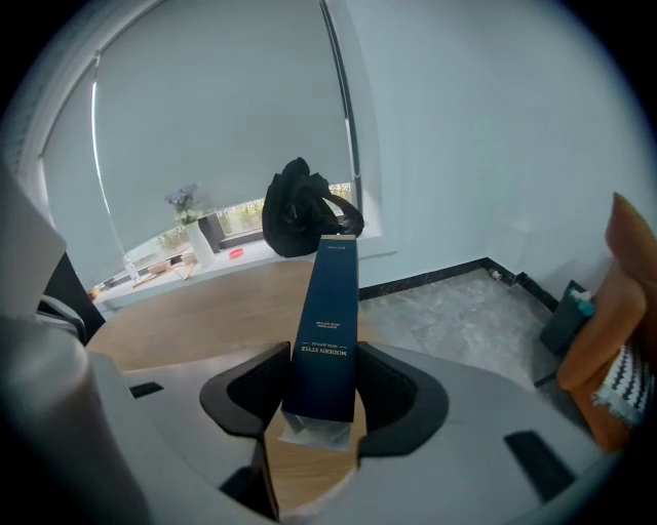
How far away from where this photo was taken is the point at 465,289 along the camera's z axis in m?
0.779

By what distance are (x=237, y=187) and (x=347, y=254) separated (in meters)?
0.826

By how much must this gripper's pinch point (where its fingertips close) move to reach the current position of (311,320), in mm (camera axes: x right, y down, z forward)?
(-3, -12, 5)

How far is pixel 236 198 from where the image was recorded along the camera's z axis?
0.719m

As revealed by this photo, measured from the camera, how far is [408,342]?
603 millimetres

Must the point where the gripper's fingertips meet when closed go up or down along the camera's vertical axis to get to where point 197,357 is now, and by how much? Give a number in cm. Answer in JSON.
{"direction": "down", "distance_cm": 10.2}

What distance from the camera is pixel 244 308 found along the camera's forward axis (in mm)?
291

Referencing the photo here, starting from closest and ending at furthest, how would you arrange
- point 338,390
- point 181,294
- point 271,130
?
point 338,390 < point 181,294 < point 271,130

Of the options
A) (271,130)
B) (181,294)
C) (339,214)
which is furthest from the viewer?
(339,214)

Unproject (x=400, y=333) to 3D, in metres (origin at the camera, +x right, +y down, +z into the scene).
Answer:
(0.354, 0.319, 0.650)

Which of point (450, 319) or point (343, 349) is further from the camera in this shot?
point (450, 319)

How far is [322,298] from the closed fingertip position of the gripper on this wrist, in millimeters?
30

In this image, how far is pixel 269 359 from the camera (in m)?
0.081

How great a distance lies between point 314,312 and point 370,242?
0.629 m

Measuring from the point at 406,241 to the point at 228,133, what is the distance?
1.036m

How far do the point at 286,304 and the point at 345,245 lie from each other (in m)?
0.191

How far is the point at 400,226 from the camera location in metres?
0.674

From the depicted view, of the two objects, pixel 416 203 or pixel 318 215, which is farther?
pixel 416 203

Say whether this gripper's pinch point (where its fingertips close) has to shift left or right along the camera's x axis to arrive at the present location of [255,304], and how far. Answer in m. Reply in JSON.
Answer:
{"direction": "left", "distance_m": 0.136}

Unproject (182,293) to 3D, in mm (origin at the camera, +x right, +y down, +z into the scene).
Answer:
(-438, 86, 373)

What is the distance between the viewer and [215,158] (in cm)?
59.5

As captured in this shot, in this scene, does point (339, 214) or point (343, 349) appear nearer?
point (343, 349)

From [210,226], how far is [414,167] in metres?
1.092

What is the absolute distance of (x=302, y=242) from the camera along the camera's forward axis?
1.923 feet

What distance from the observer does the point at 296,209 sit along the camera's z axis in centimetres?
49.9

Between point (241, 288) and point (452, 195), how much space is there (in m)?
0.982

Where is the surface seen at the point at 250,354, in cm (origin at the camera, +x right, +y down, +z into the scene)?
(-10.7, 12.8, 19.4)
